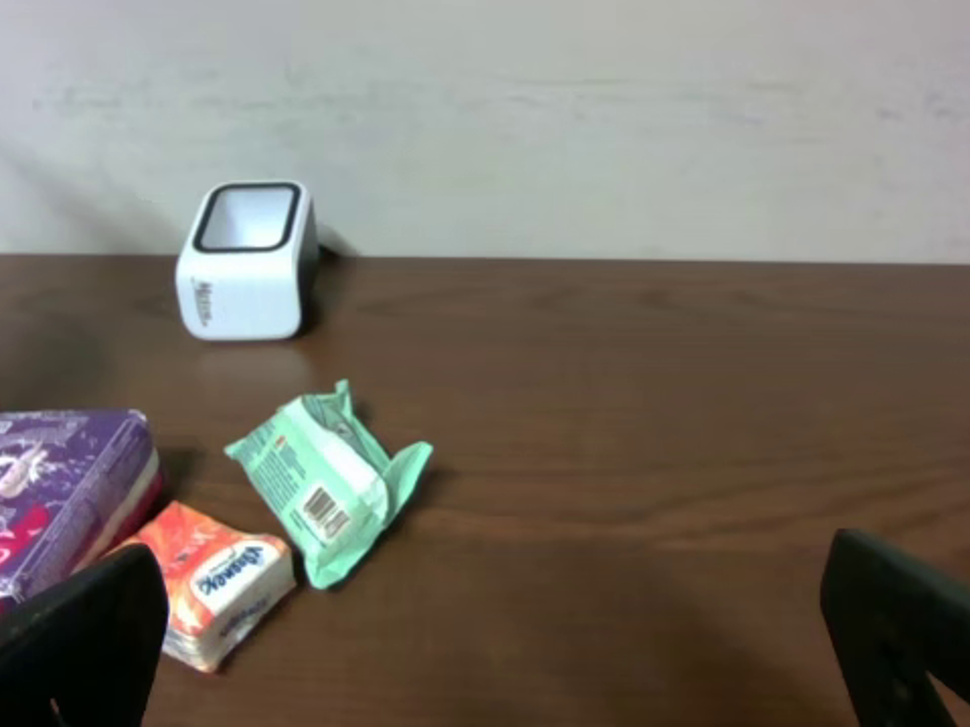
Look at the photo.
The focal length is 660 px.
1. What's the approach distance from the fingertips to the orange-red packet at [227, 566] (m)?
0.133 meters
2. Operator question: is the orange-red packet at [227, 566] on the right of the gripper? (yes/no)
No
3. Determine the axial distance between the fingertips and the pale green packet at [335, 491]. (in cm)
18.0 centimeters
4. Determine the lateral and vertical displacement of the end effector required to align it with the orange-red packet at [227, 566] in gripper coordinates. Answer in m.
Left by 0.102 meters and down by 0.114 meters
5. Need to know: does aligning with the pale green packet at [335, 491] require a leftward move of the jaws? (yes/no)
Yes
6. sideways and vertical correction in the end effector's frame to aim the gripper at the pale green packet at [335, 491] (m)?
Left by 0.068 meters and down by 0.111 meters
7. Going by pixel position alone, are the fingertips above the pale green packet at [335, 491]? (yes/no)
No
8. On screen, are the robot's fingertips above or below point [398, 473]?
Below
